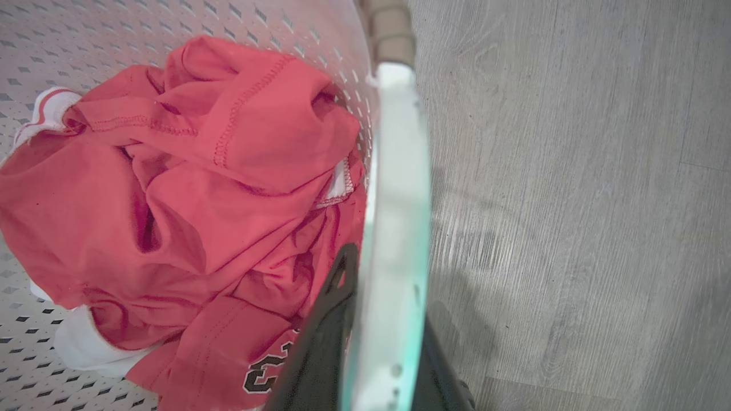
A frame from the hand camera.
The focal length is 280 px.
**Say the depth of point <460, 146>. (in inches)**
13.6

**What's the depth to point <569, 314>, in inches?**
13.2

**Given point <543, 343> and point <77, 332>, return the one farther from the camera.**
point <543, 343>

**Tell which is farther away: point <193, 371> or point <100, 306>.**
point <100, 306>

